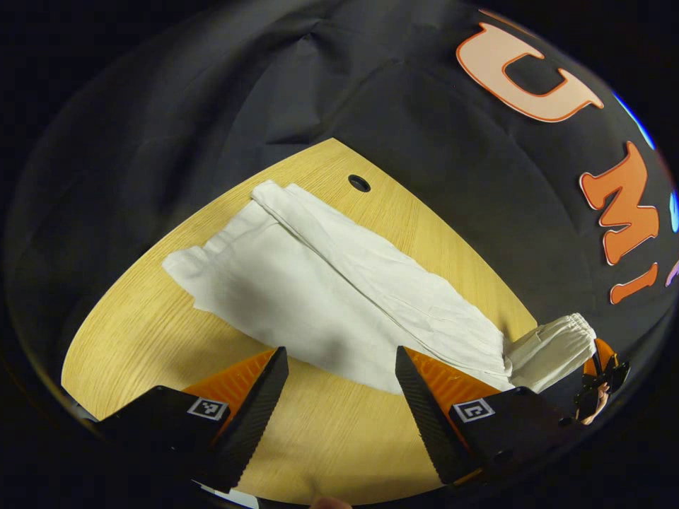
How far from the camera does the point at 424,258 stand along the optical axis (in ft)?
1.404

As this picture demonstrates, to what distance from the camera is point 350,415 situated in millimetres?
185

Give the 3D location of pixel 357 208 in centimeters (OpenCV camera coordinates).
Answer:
(3.3, -9.4, 40.3)

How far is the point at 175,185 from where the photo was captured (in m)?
0.477

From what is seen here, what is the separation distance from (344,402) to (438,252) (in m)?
0.397

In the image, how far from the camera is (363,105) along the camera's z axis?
1.361 ft

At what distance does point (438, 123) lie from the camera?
38.0 centimetres

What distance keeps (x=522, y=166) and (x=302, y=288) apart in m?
0.536

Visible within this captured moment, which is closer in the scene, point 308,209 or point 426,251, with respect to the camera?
point 308,209

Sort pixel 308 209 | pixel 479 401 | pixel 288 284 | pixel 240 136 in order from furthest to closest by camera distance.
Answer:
pixel 240 136 > pixel 308 209 > pixel 288 284 > pixel 479 401

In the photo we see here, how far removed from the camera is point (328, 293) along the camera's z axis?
0.267m

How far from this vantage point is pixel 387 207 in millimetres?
457

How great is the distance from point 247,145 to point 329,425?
61.0cm

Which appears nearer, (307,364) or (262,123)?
(307,364)

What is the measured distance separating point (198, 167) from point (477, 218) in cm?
76.5

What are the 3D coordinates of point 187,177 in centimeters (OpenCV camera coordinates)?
(-41.8, -24.4, 48.7)

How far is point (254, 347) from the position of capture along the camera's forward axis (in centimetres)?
18.8

